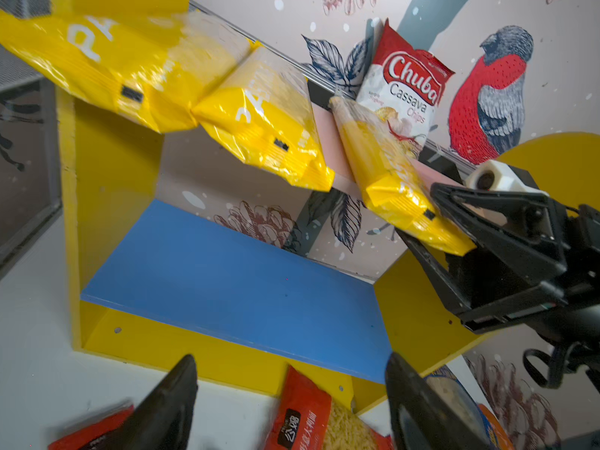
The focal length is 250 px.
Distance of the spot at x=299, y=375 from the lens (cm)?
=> Estimated at 48.2 cm.
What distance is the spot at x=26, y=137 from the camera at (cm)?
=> Somewhere near 42.2 cm.
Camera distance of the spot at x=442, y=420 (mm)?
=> Estimated at 66 mm.
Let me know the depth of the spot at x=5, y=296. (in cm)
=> That's 36.8 cm.
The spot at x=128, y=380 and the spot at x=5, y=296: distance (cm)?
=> About 22.5 cm, straight-line.
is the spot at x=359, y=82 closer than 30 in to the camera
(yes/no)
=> Yes
